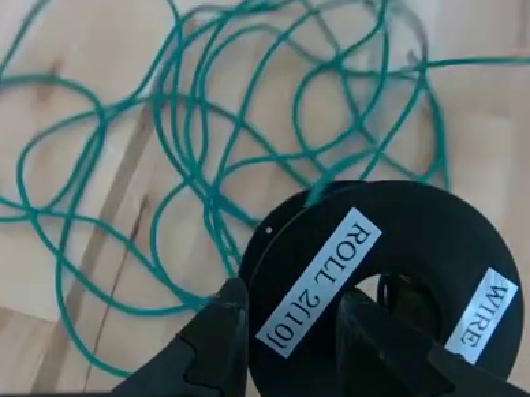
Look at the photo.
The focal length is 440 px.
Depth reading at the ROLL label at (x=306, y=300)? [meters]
Depth: 0.10 meters.

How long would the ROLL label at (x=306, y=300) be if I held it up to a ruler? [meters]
Around 0.04 meters long.

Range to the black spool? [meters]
The black spool sits about 0.11 meters away.

